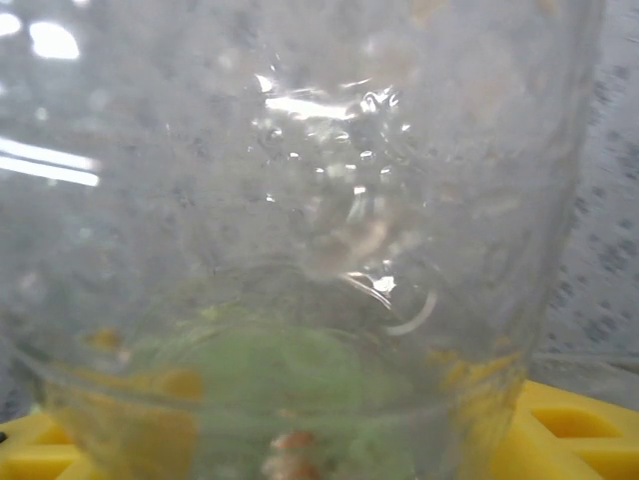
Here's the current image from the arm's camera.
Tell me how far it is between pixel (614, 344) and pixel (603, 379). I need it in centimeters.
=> ~6.6 centimetres
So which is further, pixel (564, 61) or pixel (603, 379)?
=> Pixel (603, 379)
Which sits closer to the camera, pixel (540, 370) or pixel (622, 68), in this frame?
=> Pixel (622, 68)
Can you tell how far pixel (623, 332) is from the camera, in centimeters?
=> ~53.9 centimetres
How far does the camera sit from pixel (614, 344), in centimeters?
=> ~55.3 centimetres
